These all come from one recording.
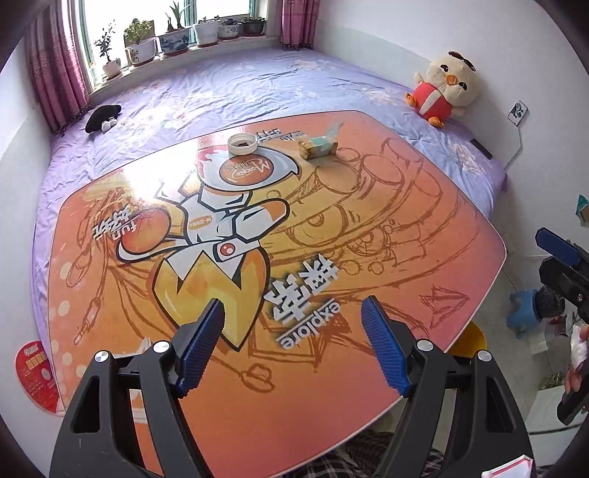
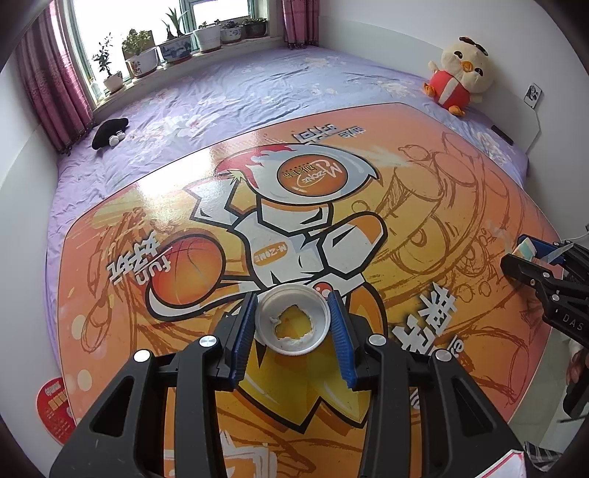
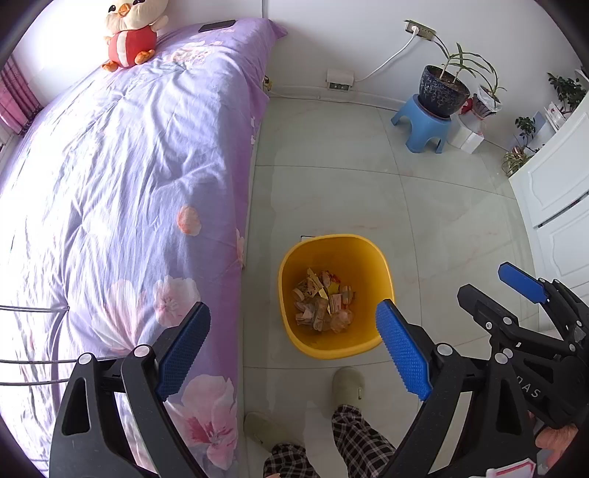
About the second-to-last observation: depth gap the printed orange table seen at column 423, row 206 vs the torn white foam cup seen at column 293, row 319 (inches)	1.9
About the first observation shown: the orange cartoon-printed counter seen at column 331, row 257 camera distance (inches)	7.6
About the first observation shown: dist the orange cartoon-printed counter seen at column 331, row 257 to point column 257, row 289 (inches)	2.7
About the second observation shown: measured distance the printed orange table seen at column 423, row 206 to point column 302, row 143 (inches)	5.4
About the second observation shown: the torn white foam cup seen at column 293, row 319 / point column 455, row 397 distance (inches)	3.7
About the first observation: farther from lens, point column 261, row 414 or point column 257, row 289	point column 257, row 289
